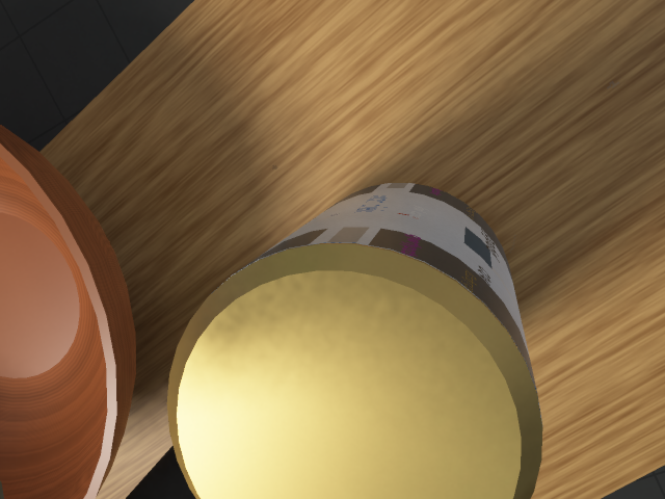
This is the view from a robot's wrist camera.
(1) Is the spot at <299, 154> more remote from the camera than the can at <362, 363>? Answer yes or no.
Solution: yes
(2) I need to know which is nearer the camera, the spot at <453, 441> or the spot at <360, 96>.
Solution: the spot at <453, 441>
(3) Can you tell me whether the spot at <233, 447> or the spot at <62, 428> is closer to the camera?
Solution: the spot at <233, 447>
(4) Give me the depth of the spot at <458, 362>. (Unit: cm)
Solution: 11.4 cm
